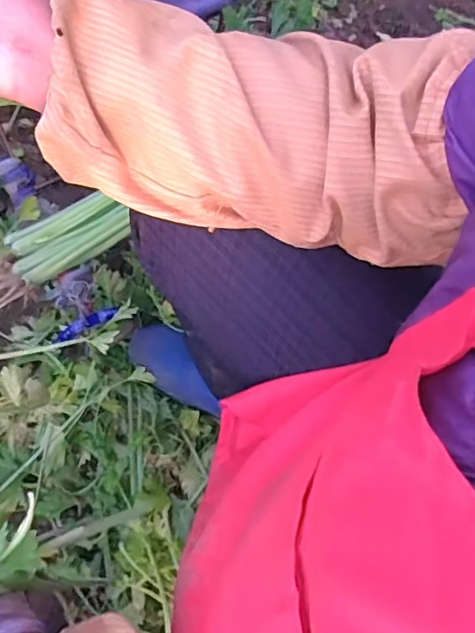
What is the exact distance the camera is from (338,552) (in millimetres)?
237

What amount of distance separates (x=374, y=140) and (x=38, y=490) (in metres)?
0.612

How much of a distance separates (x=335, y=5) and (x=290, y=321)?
3.163 feet

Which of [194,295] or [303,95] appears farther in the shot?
[194,295]

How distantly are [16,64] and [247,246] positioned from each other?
0.633 ft

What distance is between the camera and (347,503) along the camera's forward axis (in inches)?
9.28

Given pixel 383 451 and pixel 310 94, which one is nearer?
pixel 383 451

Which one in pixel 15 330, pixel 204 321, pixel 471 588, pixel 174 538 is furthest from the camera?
pixel 15 330

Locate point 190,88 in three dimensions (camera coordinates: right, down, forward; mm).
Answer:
(-27, -132, 314)

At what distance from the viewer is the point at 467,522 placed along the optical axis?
17.7cm

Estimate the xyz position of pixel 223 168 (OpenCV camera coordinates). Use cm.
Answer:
(-0.9, -8.8, 33.1)

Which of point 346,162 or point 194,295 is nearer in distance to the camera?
point 346,162

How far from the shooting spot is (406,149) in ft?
0.998

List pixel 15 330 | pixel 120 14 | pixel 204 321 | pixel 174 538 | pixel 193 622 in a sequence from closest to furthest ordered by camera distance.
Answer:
pixel 120 14 → pixel 193 622 → pixel 204 321 → pixel 174 538 → pixel 15 330

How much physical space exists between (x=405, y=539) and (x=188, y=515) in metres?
0.563

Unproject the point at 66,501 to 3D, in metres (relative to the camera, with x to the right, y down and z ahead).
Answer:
(-0.215, 0.223, 0.734)

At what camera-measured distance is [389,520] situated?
0.207 meters

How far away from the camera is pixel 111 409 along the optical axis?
752 millimetres

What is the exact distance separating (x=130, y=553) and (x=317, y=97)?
1.856 ft

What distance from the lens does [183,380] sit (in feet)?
2.495

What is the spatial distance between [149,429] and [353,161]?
0.515 meters

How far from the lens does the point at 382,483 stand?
0.213 m

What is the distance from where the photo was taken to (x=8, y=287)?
1.885 ft
